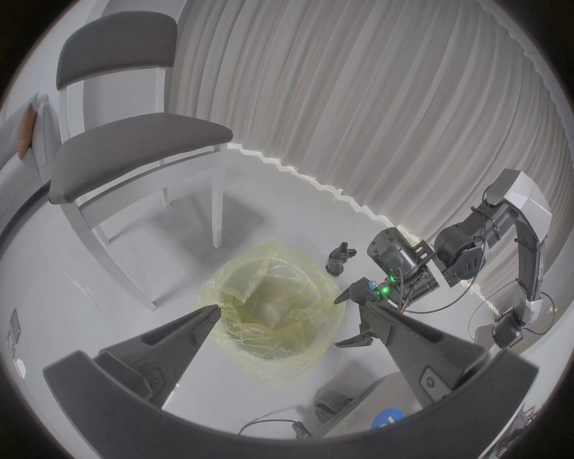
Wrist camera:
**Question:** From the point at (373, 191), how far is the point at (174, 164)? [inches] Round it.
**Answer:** The distance is about 53 in.

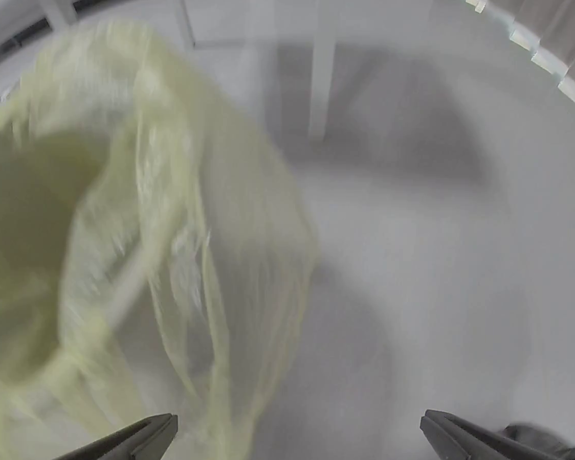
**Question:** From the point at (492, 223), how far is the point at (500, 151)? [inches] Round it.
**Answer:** The distance is about 8 in.

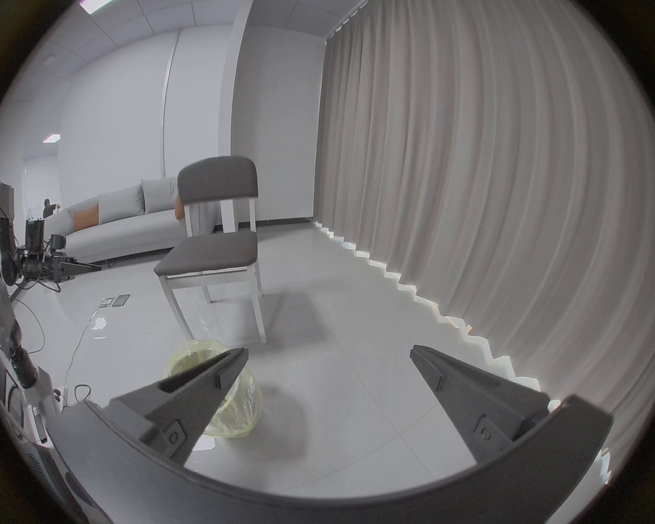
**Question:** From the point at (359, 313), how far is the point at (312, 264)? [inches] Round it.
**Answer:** The distance is about 26 in.

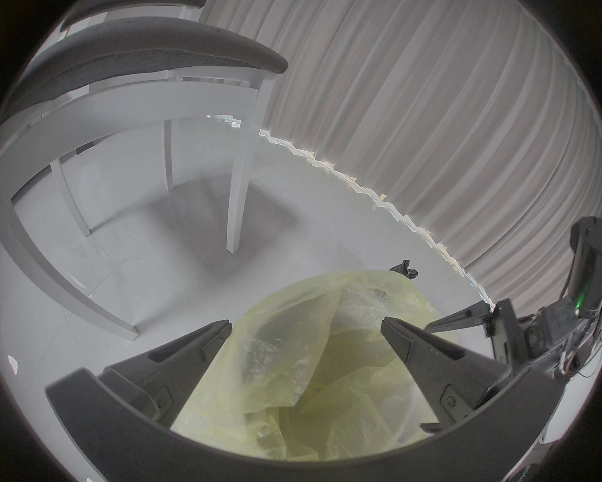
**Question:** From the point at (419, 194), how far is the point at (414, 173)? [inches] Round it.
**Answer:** The distance is about 6 in.

